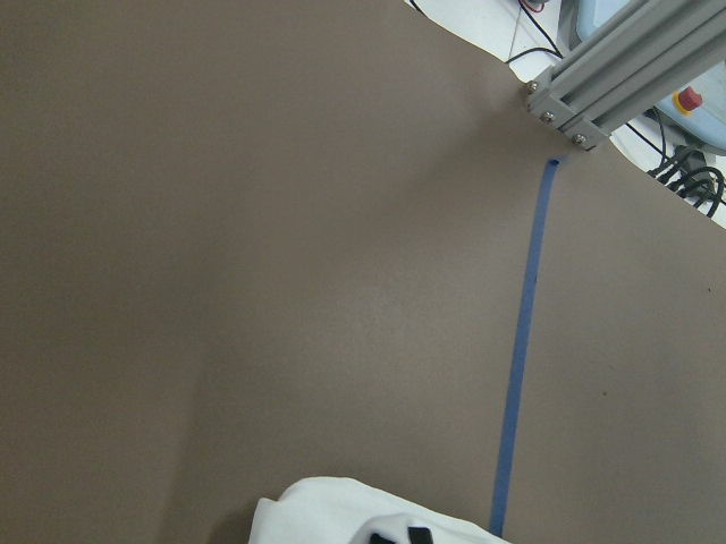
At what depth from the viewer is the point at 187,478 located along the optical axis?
226 mm

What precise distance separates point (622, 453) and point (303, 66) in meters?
0.322

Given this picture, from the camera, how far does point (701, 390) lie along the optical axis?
40.1cm

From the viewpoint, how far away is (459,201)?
35.0cm

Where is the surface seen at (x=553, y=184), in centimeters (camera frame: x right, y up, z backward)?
(14.3, 6.9, -39.9)

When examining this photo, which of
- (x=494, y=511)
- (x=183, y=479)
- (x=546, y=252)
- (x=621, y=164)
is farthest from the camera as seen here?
(x=621, y=164)

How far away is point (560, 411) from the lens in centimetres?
33.2

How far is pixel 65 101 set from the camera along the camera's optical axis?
255 millimetres

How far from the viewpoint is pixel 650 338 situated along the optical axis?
394 mm

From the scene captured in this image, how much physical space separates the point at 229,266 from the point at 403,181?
0.127 m

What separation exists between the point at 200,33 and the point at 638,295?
355 millimetres

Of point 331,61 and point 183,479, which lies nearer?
point 183,479

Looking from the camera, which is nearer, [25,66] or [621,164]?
[25,66]

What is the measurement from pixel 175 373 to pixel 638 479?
0.297 meters

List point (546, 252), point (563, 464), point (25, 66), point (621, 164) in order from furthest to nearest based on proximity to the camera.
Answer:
point (621, 164) > point (546, 252) > point (563, 464) > point (25, 66)

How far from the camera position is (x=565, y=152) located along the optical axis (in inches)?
16.40

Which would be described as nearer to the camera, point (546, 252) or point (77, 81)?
point (77, 81)

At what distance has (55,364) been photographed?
0.218 m

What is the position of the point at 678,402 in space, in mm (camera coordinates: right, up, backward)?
(231, -94, -385)

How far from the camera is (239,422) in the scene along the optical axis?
24.3cm

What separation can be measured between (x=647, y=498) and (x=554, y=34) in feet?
1.828

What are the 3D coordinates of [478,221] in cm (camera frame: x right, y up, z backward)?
(7.6, 3.6, -35.2)

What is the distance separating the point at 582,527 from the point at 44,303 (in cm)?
31.0
